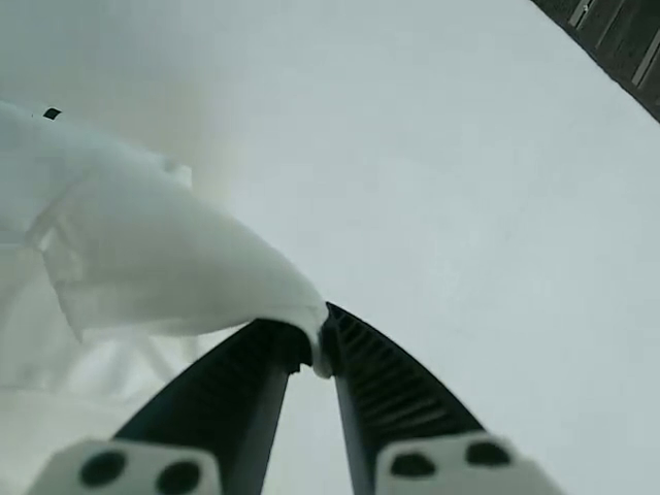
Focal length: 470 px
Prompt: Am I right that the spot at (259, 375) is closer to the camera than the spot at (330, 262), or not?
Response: yes

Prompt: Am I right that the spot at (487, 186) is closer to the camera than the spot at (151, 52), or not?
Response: no

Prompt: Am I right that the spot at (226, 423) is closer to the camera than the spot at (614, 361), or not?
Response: yes

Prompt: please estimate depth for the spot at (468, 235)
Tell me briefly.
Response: The camera sees the spot at (468, 235) at a depth of 0.275 m.

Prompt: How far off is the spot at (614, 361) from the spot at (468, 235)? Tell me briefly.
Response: A string stretched from the spot at (468, 235) to the spot at (614, 361) would measure 0.130 m.

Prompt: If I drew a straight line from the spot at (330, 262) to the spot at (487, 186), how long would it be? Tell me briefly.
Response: distance from the spot at (330, 262) to the spot at (487, 186) is roughly 0.106 m

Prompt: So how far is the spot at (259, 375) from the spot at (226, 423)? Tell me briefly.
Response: Going straight from the spot at (259, 375) to the spot at (226, 423) covers 0.017 m.

